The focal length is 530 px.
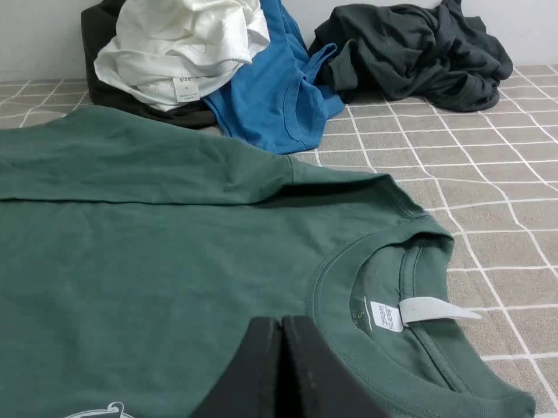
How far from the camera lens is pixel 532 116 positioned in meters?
0.579

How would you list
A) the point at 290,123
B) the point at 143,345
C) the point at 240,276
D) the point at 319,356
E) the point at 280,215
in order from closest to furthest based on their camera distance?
the point at 319,356
the point at 143,345
the point at 240,276
the point at 280,215
the point at 290,123

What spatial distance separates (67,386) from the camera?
11.67 inches

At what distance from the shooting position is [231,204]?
455mm

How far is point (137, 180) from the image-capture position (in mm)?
482

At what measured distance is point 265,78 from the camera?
1.930 ft

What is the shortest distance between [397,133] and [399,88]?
0.082m

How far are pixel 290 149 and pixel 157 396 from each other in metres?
0.302

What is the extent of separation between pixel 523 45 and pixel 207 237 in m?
0.542

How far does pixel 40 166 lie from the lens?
50.1 centimetres

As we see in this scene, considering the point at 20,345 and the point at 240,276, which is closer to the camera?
the point at 20,345

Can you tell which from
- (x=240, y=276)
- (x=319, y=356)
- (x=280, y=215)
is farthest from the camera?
(x=280, y=215)

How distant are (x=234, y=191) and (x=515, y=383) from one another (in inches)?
10.47

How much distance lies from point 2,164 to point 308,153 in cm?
29.9

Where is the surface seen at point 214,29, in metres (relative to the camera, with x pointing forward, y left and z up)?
(0.570, 0.070, 0.193)

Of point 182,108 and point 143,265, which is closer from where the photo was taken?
point 143,265

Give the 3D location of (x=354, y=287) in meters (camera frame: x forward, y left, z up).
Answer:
(0.357, -0.051, -0.053)

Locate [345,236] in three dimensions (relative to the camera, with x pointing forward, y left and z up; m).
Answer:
(0.407, -0.051, -0.021)

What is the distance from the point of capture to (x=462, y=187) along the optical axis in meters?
0.459

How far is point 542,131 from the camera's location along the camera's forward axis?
1.794ft

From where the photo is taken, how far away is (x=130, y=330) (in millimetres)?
332

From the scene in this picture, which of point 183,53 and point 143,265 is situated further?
point 183,53

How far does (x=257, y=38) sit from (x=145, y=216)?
0.873ft
